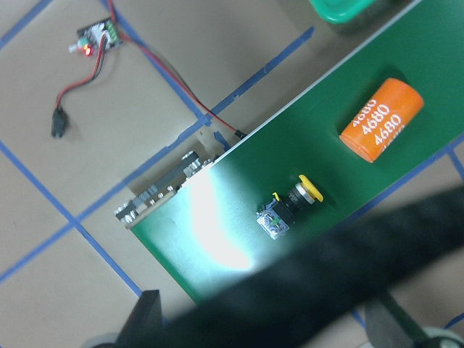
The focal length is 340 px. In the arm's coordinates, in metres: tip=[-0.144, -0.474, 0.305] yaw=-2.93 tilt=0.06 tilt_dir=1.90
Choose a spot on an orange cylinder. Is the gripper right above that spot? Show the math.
Orange cylinder: pixel (395, 103)
Where the gripper would land: (244, 187)
Gap right in the picture ≈ 0.158 m
Gap up in the picture ≈ 0.093 m
Picture right, in the arm's axes = (cos(yaw), sin(yaw)) = (cos(-2.93), sin(-2.93)) = (-0.978, -0.210)
Picture up, in the arm's axes = (-sin(yaw), cos(yaw)) = (0.210, -0.978)
Move = gap right × picture right + gap up × picture up = 0.158 × (-0.978, -0.210) + 0.093 × (0.210, -0.978) = (-0.135, -0.124) m
Goal = tip + move = (-0.144, -0.474) + (-0.135, -0.124) = (-0.279, -0.598) m
Distance to move = √((-0.135)² + (-0.124)²) = 0.183 m
Lined up (within 0.02 m)? 0.183 ≥ 0.02, so no
